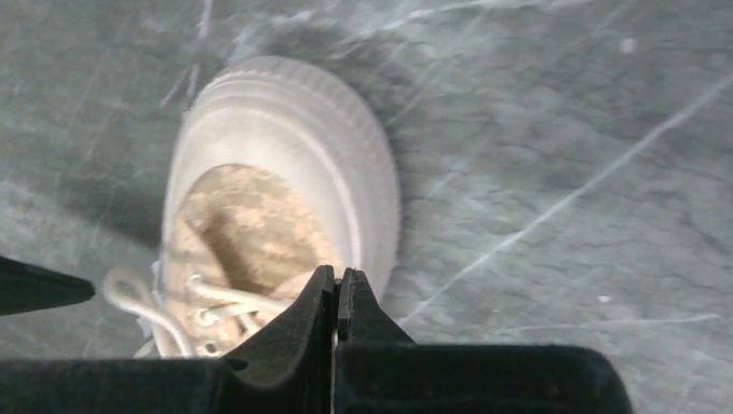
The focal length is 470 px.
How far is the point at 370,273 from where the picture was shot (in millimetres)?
188

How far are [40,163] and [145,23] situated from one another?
106mm

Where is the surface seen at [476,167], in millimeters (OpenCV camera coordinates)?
(47, -17, 201)

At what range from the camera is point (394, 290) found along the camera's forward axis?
0.231m

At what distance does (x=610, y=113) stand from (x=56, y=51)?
25.0 centimetres

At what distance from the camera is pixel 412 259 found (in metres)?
0.223

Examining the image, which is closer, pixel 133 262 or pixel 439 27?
pixel 439 27

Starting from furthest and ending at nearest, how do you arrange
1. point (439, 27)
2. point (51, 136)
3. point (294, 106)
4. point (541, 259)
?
point (51, 136)
point (541, 259)
point (439, 27)
point (294, 106)

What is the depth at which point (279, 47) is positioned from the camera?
7.90 inches

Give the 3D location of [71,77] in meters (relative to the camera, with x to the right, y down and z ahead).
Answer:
(-0.144, -0.063, 0.227)

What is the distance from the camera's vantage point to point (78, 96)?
230 mm

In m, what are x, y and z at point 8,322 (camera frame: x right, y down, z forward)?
(-0.240, 0.078, 0.306)

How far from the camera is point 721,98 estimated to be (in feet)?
0.566

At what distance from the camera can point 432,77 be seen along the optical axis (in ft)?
0.628

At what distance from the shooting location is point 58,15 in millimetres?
217

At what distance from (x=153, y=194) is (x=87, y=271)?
76mm

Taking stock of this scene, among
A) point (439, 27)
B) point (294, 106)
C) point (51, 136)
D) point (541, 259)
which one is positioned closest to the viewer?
point (294, 106)

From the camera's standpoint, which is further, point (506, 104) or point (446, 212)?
point (446, 212)

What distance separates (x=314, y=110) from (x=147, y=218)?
0.137 m

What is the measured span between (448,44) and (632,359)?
167mm

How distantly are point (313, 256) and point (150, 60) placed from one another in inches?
4.83

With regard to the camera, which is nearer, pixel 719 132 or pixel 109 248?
pixel 719 132

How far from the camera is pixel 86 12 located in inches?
8.39
